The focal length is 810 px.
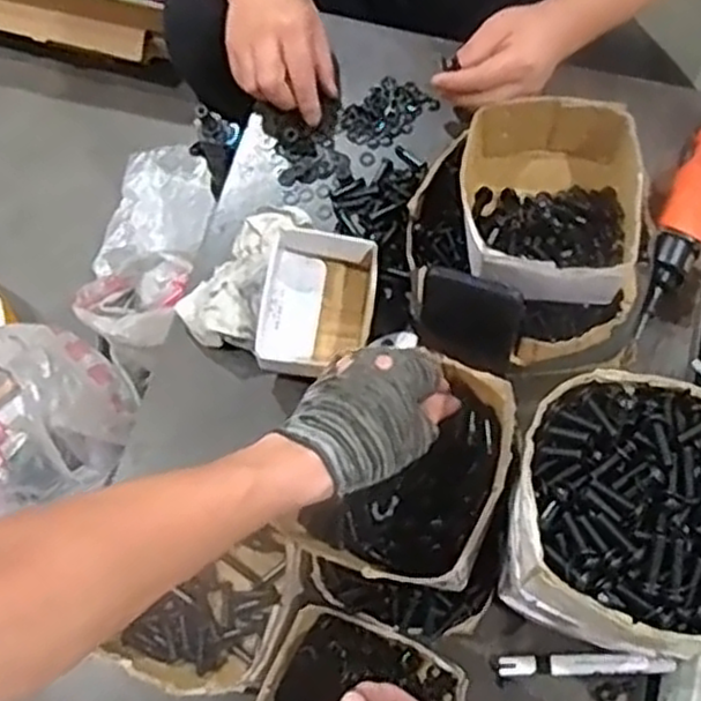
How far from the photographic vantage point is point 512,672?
64.3 cm

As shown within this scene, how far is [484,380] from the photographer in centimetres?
58.0

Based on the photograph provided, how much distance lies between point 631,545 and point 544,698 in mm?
270

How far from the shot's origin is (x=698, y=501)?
1.431 feet

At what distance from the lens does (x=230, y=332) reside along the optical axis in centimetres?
75.1

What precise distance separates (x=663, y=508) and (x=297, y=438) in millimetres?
227

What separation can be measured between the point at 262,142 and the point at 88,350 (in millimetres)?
637

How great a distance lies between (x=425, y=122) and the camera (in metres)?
0.84

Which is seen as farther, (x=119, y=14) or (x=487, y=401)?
(x=119, y=14)

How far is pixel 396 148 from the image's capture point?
0.82m

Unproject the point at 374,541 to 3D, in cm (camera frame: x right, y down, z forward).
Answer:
(2.1, 14.0, 59.9)

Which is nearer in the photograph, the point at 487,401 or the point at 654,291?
the point at 487,401

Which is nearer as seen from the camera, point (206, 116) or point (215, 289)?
point (215, 289)

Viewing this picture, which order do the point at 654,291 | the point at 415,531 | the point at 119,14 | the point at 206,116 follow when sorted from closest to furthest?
the point at 415,531 < the point at 654,291 < the point at 206,116 < the point at 119,14

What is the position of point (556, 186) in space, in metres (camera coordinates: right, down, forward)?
(0.189, -0.148, 0.716)

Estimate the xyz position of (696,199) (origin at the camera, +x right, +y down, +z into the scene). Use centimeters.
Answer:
(32.6, -14.2, 72.0)

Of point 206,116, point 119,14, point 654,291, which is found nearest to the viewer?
point 654,291

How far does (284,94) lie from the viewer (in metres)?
0.82

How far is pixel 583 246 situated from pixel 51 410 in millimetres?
855

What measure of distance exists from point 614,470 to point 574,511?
3.3cm

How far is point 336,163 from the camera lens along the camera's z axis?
0.83 metres

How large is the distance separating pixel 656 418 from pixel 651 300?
0.28m

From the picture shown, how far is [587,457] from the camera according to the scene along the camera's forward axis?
461mm
